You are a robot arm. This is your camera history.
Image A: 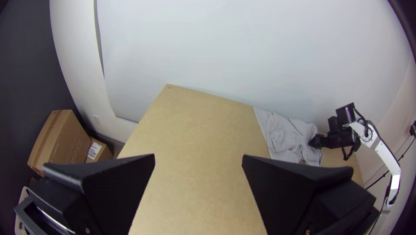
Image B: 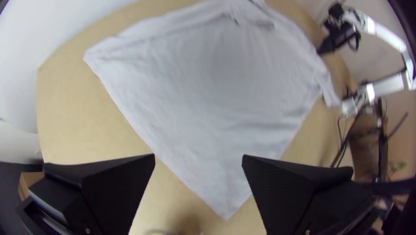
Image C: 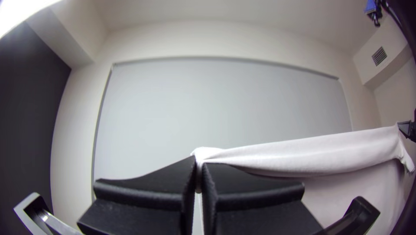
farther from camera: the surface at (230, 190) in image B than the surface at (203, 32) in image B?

No

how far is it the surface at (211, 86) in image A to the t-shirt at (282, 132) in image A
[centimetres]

36 centimetres

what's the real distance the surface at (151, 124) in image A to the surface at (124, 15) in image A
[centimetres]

49 centimetres

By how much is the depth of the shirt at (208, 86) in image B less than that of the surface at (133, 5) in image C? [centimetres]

58 centimetres

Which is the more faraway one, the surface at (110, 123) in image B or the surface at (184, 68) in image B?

The surface at (184, 68) in image B

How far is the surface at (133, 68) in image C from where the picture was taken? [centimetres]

91 centimetres

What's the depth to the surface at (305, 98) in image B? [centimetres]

34 centimetres

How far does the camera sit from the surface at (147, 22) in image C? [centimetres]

106 centimetres

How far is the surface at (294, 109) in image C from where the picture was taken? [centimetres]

75 centimetres

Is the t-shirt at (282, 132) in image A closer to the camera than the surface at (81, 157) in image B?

No

